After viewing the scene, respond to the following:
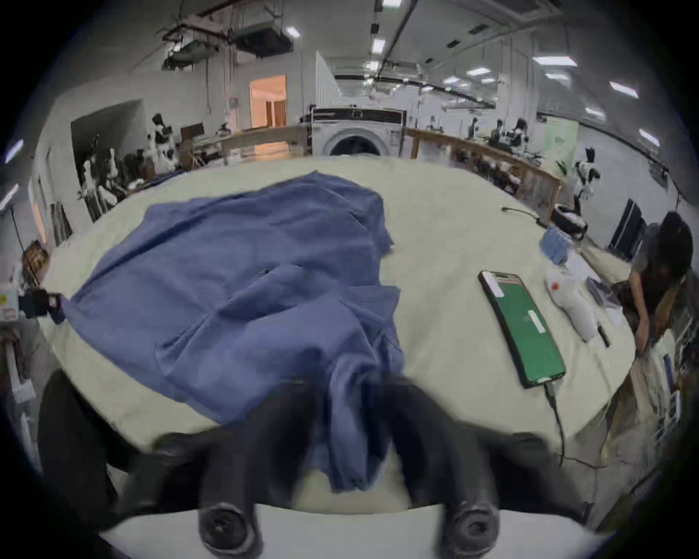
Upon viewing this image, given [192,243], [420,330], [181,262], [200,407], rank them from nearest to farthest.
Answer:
[200,407] < [420,330] < [181,262] < [192,243]

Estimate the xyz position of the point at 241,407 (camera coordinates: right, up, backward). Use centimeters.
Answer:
(-5.9, -7.0, -9.0)

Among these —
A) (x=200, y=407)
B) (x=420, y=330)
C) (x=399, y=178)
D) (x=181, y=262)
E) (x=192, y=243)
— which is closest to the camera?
(x=200, y=407)

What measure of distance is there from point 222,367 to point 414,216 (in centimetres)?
37.1

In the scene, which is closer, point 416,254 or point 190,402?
point 190,402

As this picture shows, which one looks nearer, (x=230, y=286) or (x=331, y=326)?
(x=331, y=326)

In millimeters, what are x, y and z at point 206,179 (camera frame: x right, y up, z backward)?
(-575, 403, -643)

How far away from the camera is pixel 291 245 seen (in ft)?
0.805

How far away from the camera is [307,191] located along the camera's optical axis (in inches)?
13.00

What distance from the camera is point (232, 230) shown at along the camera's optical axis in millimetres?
289

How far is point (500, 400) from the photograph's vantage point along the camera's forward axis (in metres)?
0.128

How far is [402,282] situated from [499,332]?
0.126 m

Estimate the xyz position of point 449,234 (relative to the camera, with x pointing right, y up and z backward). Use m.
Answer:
(0.171, 0.078, -0.325)

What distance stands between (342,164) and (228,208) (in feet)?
1.632

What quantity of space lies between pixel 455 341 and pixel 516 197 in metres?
2.783

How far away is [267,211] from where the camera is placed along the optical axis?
0.326m

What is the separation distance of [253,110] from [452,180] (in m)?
6.932

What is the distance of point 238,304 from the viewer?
162 millimetres

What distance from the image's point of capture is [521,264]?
278 mm

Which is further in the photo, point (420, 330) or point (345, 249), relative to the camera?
point (345, 249)

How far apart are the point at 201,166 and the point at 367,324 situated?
505.1 centimetres

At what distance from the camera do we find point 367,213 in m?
0.290

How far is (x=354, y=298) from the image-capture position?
0.169 metres
